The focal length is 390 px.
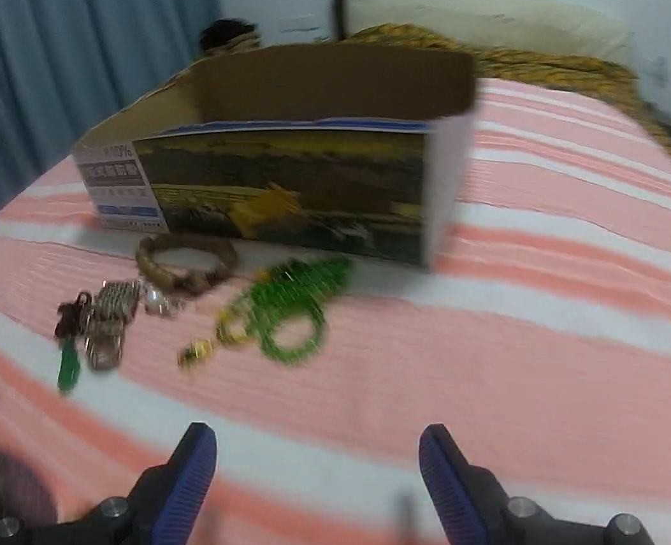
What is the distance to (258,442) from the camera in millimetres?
147

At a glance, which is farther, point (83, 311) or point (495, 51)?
point (495, 51)

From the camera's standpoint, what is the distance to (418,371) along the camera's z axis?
16.7 cm

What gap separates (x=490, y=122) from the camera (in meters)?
0.399

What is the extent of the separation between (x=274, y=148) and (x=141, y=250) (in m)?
0.124

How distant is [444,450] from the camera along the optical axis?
0.094 m

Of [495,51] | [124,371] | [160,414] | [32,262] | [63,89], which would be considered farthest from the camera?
[495,51]

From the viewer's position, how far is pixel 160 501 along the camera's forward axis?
2.75 inches

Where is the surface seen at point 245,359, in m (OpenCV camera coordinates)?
(-0.043, 0.041, 0.181)

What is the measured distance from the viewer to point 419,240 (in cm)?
20.8

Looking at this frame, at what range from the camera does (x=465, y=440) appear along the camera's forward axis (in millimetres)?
140

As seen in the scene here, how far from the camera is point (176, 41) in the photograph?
1.629 meters

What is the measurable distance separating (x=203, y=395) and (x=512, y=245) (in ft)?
0.651

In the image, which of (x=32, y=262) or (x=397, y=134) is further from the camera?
(x=32, y=262)

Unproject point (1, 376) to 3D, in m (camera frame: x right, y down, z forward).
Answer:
(-0.220, 0.060, 0.181)

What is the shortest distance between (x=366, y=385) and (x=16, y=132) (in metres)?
1.559

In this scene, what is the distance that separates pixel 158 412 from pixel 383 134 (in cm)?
16.6

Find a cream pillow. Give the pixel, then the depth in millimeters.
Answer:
(487, 17), 1668 millimeters
